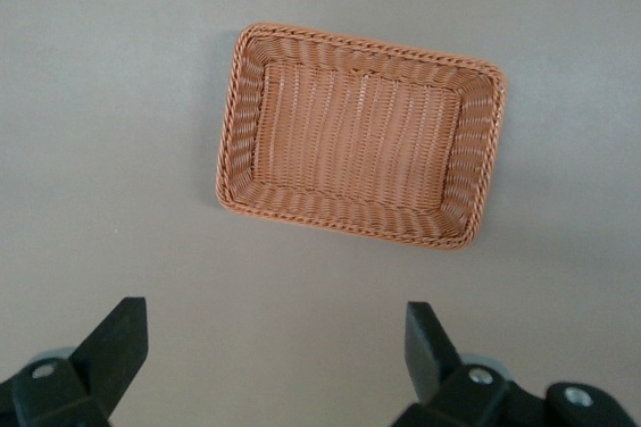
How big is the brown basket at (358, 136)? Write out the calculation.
Physical size ≈ 34.1 cm
Edge pixels: (227, 112), (493, 160)
Apparent size = √((493 − 227)² + (160 − 112)²) = 270 px
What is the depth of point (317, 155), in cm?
62.3
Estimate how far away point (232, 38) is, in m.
0.608
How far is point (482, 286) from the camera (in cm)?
63.7
